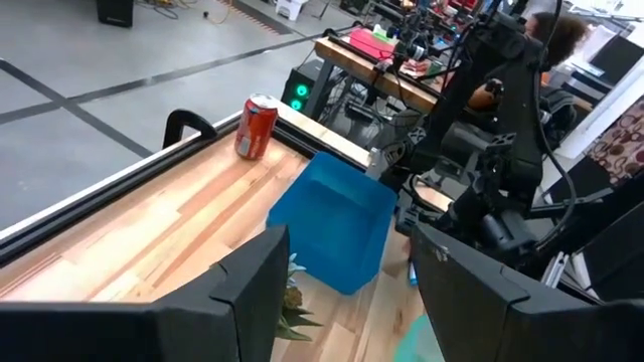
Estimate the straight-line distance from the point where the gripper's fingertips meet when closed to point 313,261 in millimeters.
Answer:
395

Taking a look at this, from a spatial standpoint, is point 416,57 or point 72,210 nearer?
point 72,210

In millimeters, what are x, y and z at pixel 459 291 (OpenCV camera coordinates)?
(31, 25, 75)

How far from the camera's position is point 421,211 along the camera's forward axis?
734 mm

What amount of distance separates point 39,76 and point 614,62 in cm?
496.9

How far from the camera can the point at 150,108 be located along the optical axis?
2130 millimetres

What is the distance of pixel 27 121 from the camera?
164.7 cm

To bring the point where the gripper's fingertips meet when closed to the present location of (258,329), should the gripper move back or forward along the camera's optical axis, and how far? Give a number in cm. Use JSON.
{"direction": "back", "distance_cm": 3.8}

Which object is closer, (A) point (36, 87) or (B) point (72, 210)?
(B) point (72, 210)

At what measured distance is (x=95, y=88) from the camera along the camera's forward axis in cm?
204.9

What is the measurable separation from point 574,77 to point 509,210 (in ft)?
12.920

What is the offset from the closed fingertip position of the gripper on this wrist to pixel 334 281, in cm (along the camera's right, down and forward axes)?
(0.6, 13.0, 39.1)

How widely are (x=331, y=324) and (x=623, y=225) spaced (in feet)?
9.867

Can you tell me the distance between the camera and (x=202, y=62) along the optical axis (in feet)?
9.591

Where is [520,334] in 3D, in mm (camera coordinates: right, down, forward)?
(34, 26, 56)

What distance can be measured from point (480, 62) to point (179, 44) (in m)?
3.119

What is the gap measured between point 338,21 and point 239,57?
8.011ft

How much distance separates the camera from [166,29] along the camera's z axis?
3149 millimetres

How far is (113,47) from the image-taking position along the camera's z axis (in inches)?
98.83

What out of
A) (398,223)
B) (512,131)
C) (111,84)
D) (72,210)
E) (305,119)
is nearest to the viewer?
(72,210)

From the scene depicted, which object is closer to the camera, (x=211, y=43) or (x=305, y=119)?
(x=305, y=119)

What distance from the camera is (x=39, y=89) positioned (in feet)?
6.086

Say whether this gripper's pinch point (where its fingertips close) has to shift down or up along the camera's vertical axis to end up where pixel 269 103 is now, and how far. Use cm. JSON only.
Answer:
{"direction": "up", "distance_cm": 17.4}

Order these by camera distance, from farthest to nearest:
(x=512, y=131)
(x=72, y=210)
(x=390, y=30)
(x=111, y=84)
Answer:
(x=111, y=84), (x=390, y=30), (x=512, y=131), (x=72, y=210)

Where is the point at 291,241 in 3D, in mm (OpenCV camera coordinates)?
(-48, 85, 481)

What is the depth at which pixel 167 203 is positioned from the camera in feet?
1.673

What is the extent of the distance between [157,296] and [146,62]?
105.55 inches
